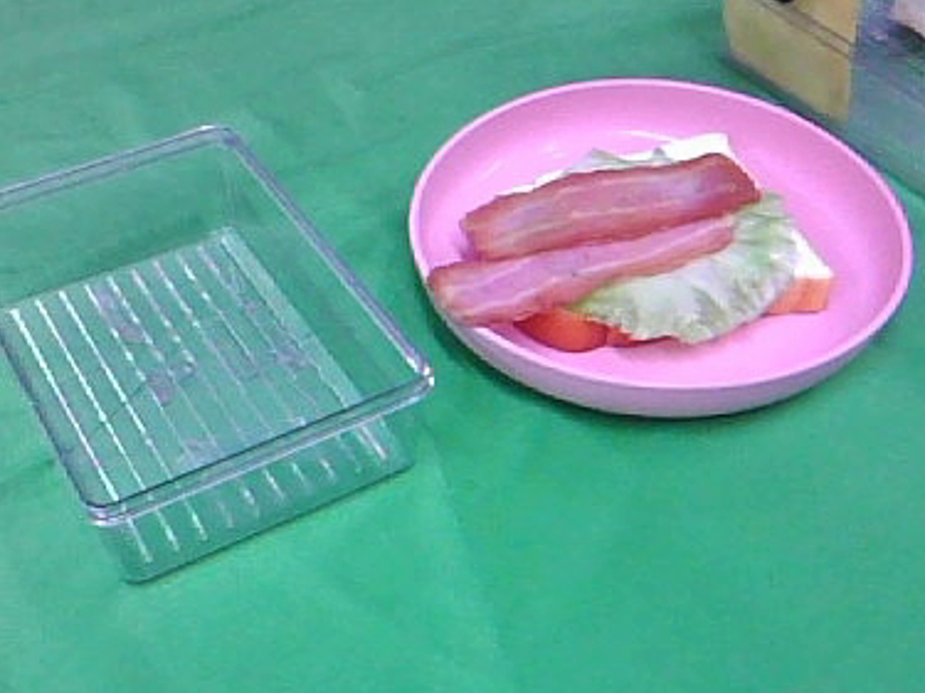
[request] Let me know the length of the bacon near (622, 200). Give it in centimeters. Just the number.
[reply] 12.7
